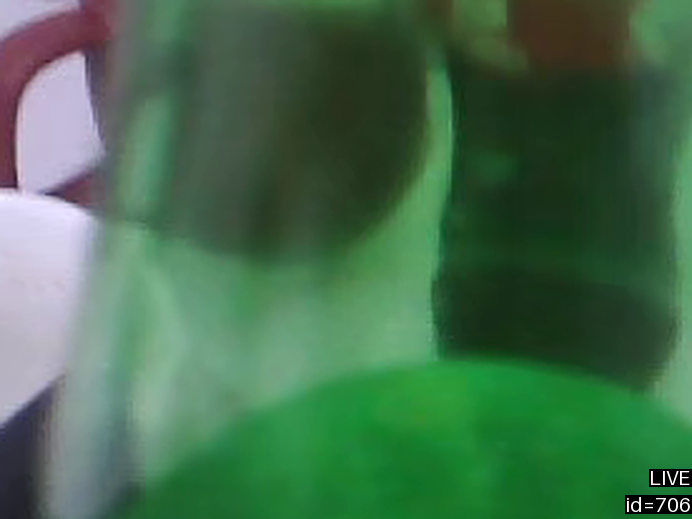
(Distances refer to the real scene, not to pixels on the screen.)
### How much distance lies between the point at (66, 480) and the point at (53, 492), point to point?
0.003 m.

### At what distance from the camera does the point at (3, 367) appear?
0.225 m.

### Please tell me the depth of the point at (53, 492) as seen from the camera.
0.103 m.

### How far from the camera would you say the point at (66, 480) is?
0.105 m.

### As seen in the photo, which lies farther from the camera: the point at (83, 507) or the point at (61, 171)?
The point at (61, 171).

